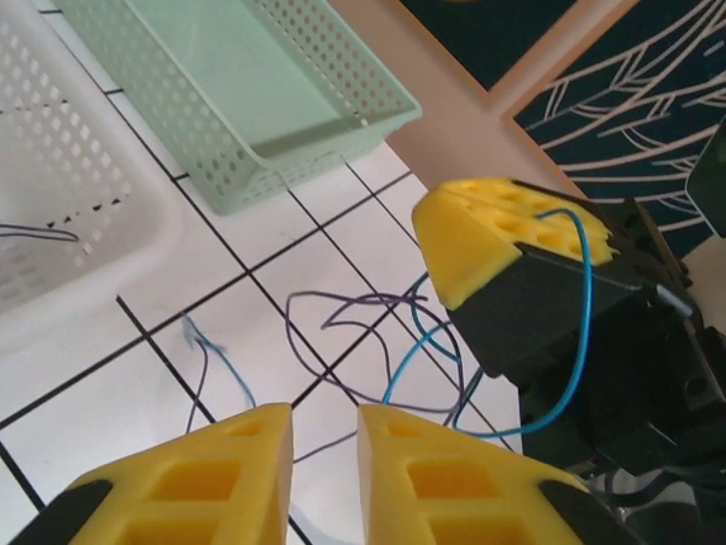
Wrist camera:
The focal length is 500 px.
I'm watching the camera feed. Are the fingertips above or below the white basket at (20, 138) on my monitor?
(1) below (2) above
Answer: (1)
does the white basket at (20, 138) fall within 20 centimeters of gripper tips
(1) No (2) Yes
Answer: (1)
